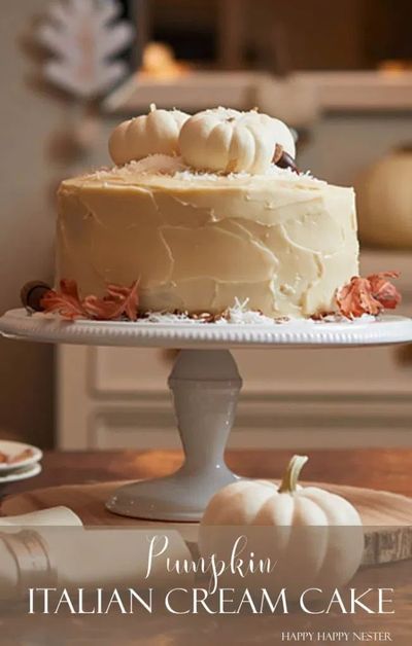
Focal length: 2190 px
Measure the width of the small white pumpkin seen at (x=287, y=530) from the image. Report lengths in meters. 0.10 meters
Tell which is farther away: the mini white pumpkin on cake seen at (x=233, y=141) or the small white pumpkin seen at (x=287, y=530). the mini white pumpkin on cake
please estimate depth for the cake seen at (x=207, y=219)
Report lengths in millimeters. 1581 millimeters
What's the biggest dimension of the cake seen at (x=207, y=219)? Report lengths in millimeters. 218 millimeters
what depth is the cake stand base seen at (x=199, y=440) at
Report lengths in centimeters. 161 centimeters
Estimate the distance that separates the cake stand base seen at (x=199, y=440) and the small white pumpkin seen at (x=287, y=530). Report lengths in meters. 0.31 meters
